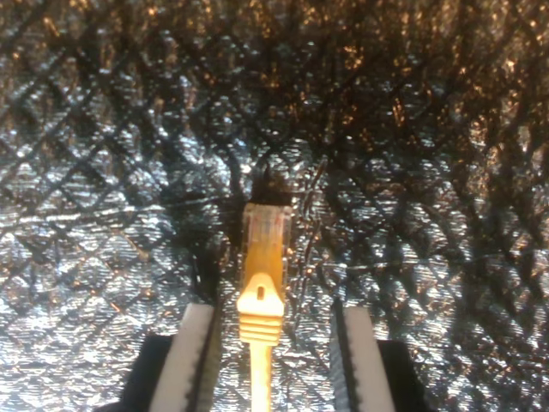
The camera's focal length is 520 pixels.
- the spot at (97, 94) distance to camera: 11cm
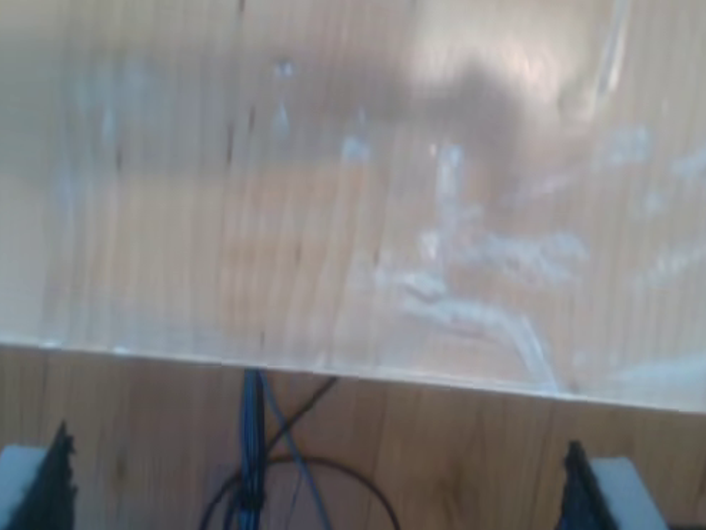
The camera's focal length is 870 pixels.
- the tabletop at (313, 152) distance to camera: 21cm
